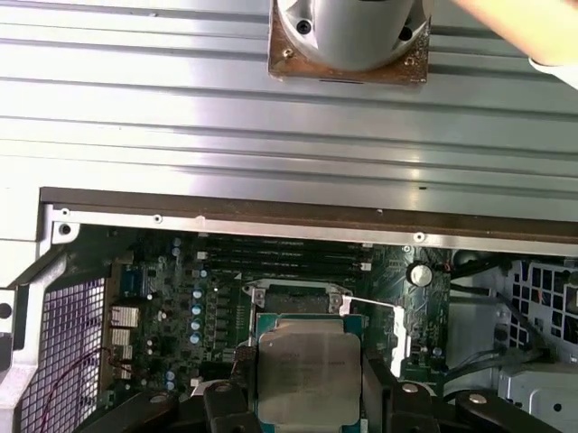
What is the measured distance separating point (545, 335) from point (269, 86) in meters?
0.334

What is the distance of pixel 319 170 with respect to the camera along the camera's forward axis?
360mm

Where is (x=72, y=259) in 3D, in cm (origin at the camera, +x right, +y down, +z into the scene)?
(-12.8, 2.3, 21.3)

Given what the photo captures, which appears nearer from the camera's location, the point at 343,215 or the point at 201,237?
the point at 343,215

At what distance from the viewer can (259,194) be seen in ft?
0.616

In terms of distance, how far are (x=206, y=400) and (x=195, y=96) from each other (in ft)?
1.062

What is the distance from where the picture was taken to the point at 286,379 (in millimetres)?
149

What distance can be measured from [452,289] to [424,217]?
7.70 inches

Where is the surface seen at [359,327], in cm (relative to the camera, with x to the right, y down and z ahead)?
(3.4, 5.0, 16.7)

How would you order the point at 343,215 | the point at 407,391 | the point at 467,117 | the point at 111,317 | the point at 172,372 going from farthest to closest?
the point at 467,117 > the point at 172,372 > the point at 111,317 > the point at 343,215 > the point at 407,391

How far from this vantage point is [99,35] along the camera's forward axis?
364 mm

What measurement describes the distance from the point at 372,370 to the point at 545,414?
213 millimetres

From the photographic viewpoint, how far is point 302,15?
327 mm

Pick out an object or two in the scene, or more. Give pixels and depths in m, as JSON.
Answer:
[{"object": "cpu", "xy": [309, 369], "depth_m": 0.149}]

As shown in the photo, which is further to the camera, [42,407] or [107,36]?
[107,36]

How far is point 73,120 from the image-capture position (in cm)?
36.2

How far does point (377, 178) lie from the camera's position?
1.180 feet

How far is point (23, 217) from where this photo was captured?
0.187 metres
